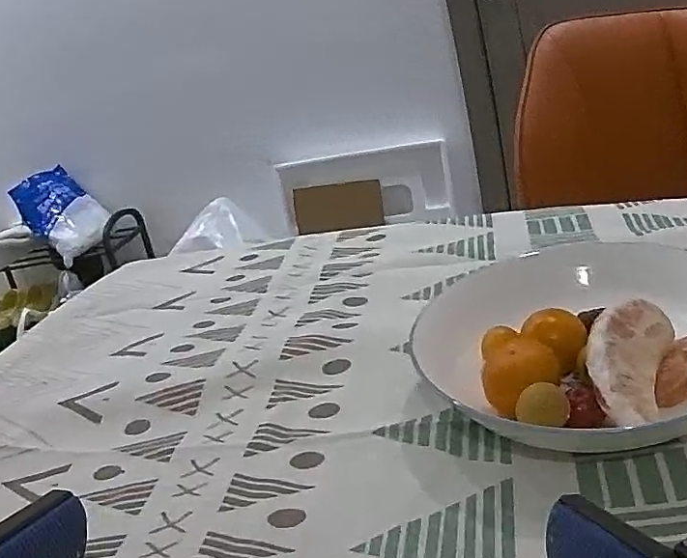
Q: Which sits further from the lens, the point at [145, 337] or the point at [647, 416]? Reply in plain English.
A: The point at [145, 337] is the more distant one.
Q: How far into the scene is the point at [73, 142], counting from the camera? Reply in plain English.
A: Somewhere near 2.076 meters.
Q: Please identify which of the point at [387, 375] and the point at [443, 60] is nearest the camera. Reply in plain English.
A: The point at [387, 375], by the look of it.
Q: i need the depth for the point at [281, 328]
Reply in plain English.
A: 0.524 meters.
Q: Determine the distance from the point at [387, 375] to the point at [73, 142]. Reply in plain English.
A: Roughly 1.912 meters.
